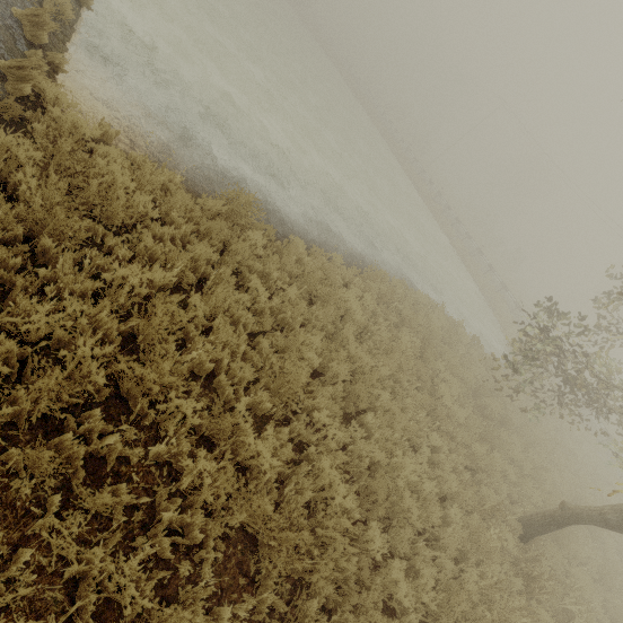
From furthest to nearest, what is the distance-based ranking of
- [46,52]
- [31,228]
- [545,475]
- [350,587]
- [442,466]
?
[545,475] > [442,466] > [46,52] > [350,587] > [31,228]

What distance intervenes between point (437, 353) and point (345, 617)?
8100 millimetres

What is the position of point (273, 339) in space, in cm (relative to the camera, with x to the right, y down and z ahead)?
(-63, 45, 595)

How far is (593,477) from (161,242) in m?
19.9

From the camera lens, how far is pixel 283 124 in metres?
15.8

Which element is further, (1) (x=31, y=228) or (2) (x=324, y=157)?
(2) (x=324, y=157)

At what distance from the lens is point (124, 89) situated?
767cm

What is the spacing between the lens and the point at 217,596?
361 cm

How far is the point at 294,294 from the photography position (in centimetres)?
648

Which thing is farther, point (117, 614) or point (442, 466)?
point (442, 466)

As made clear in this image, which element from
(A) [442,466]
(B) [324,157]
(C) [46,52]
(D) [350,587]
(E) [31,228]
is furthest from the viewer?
(B) [324,157]

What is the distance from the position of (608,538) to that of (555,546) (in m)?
5.04

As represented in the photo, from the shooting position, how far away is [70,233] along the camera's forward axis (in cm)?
382

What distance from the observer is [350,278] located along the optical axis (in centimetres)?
974

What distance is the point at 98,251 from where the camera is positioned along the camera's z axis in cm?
481

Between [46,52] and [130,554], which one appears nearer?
[130,554]

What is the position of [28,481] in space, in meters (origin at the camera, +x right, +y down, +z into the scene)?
(-2.35, 1.41, 2.96)

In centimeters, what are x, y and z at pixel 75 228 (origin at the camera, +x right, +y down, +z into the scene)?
(-272, -96, 405)

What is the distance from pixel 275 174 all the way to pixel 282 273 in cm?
527

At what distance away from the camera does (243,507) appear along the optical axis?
156 inches

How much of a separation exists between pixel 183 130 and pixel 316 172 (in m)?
7.28

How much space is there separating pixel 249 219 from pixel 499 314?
2313 cm

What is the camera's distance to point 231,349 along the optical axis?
5.23 metres
